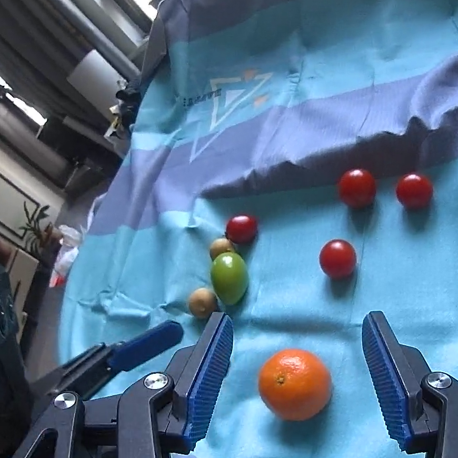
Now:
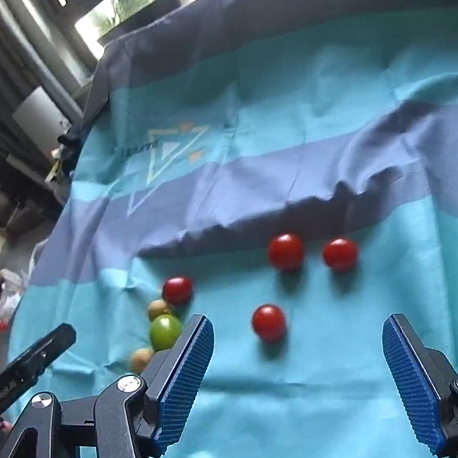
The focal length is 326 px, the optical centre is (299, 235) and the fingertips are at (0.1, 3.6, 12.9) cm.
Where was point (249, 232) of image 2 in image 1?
[319, 168]
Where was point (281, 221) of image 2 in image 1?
[353, 156]
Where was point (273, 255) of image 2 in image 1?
[344, 191]
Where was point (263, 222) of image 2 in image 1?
[334, 157]
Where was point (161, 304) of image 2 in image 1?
[225, 242]
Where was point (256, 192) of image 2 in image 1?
[325, 131]
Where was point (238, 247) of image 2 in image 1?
[307, 184]
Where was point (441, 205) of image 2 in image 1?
out of view
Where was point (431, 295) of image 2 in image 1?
out of view
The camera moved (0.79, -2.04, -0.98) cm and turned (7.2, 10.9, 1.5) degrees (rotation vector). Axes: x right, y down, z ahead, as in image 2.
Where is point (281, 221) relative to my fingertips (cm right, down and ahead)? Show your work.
In image 1: (353, 156)
Lens distortion: too large to triangulate
Depth ≈ 28.7 cm
Right of the camera = (x - centre x) × depth / focal length = (281 - 299) × 28.7 / 326 = -1.6 cm
Down from the camera = (y - centre y) × depth / focal length = (221 - 235) × 28.7 / 326 = -1.2 cm
Offset = (right, down, depth) - fingertips = (-1.6, -1.2, 28.7) - (0.1, 3.6, 12.9) = (-1.7, -4.8, 15.8) cm
Would the fingertips close on that exact spot? no
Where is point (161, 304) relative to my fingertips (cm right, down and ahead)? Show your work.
In image 1: (225, 242)
Lens distortion: too large to triangulate
Depth ≈ 28.5 cm
Right of the camera ≈ -13.1 cm
Down from the camera ≈ 6.5 cm
Offset = (right, down, depth) - fingertips = (-13.1, 6.5, 28.5) - (0.1, 3.6, 12.9) = (-13.2, 2.9, 15.6) cm
Would the fingertips close on that exact spot? no
